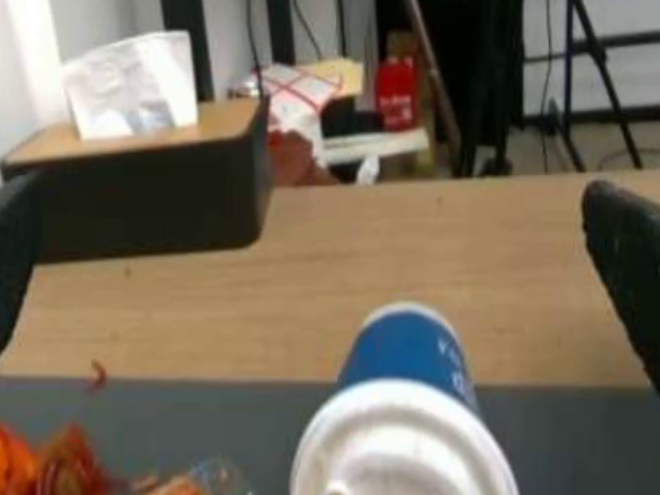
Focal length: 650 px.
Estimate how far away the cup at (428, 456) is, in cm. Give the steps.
Actual size ≈ 8.1 cm
Edges: (293, 456), (506, 456)
Size in the image = 506 − 293 = 213 px
Depth = focal length × actual size / size in the image = 650 × 8.1 / 213 = 24.7 cm
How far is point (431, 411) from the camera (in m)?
0.24
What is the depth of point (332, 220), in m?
0.58
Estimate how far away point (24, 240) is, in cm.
11.2
